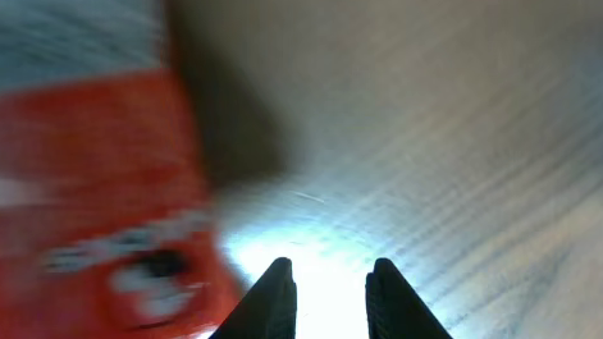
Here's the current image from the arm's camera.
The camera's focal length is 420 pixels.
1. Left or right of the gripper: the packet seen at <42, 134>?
I'm going with left.
